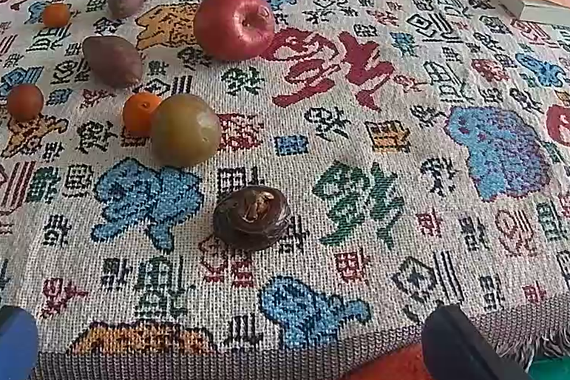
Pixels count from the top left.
Trimming the image from the bottom edge upward, which of the yellow-green fruit located at (185, 128) or the red apple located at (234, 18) stays visible longer?
the red apple
In a Cartesian frame with y pointing up over the image, would subtracting the y of the yellow-green fruit located at (185, 128) from the y of the red apple give a positive or negative number?
positive
